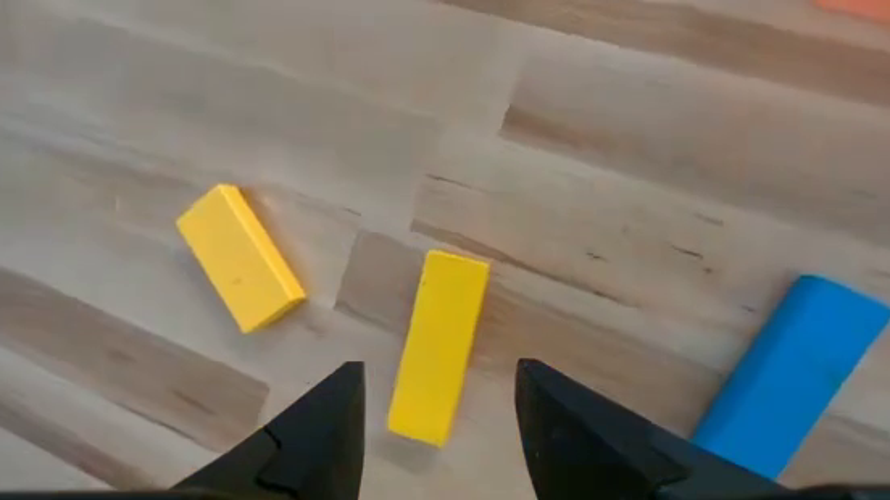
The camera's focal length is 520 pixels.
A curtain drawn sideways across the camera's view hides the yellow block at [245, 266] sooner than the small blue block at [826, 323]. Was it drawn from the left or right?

left

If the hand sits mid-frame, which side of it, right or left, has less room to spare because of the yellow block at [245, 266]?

left

